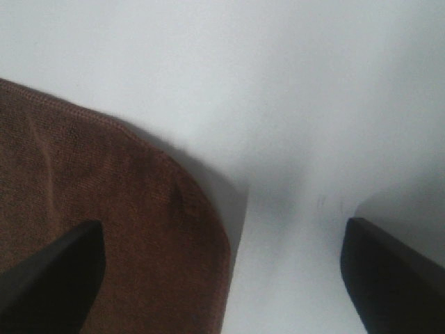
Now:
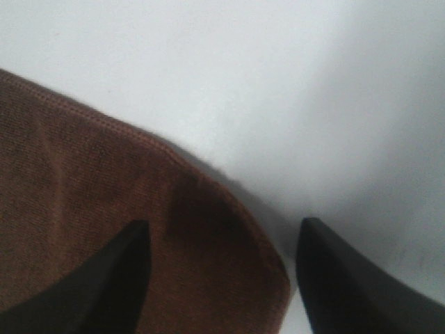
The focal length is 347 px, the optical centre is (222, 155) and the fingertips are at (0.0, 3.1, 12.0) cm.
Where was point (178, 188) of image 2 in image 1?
[136, 161]
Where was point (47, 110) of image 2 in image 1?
[33, 106]
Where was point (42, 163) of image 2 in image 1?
[36, 152]
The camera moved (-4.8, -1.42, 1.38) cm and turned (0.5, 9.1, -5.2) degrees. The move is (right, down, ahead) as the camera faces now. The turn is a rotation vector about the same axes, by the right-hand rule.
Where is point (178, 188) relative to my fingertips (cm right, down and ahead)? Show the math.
Same point in image 1: (136, 161)
Lens distortion: small
With the camera's turn undone = (136, 161) rotated by (-0.5, -9.1, 5.2) degrees = (74, 154)
Parallax in x = 74 − 178 = -104 px
Pixels from centre = 74 − 222 = -148 px
Depth = (focal length × move right − pixels from centre × move ahead) / parallax = (347 × (-4.8) − (-148) × 1.38) / (-104) = (-1665.6 − (-204.24)) / (-104) = -1461.36 / (-104) = 14.1 cm
Right of the camera = (x − centre x) × depth / focal length = (178 − 222) × 14.1 / 347 = -1.8 cm
Down from the camera = (y − centre y) × depth / focal length = (188 − 155) × 14.1 / 347 = 1.3 cm
Offset = (right, down, depth) − fingertips = (-1.8, 1.3, 14.1) − (0.0, 3.1, 12.0) = (-1.8, -1.8, 2.1) cm
Between the fingers? no
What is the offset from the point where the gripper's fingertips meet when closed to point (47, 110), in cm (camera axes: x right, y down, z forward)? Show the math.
Same point in image 1: (33, 106)
Lens distortion: small
With the camera's turn undone = (33, 106) rotated by (-0.5, -9.1, 5.2) degrees = (-40, 83)
Parallax in x = -40 − 47 = -87 px
Pixels from centre = -40 − 222 = -262 px
Depth = (focal length × move right − pixels from centre × move ahead) / parallax = (347 × (-4.8) − (-262) × 1.38) / (-87) = (-1665.6 − (-361.56)) / (-87) = -1304.04 / (-87) = 15.0 cm
Right of the camera = (x − centre x) × depth / focal length = (47 − 222) × 15.0 / 347 = -7.6 cm
Down from the camera = (y − centre y) × depth / focal length = (110 − 155) × 15.0 / 347 = -1.9 cm
Offset = (right, down, depth) − fingertips = (-7.6, -1.9, 15.0) − (0.0, 3.1, 12.0) = (-7.6, -5.0, 3.0) cm
Between the fingers? no
